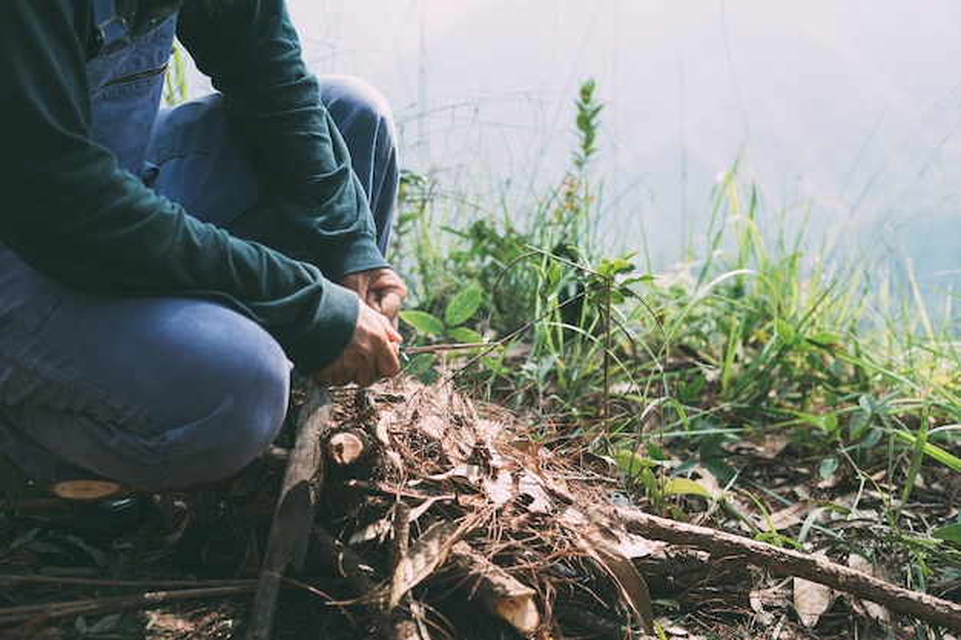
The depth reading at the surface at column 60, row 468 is 1.83 metres.
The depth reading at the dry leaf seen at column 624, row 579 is 1.82 metres.
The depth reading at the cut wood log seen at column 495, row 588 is 1.73 metres.
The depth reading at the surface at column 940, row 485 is 2.34 metres.
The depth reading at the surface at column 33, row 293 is 1.69 metres.
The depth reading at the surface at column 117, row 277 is 1.68 metres.
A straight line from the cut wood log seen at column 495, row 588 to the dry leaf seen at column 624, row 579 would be 0.18 metres long.
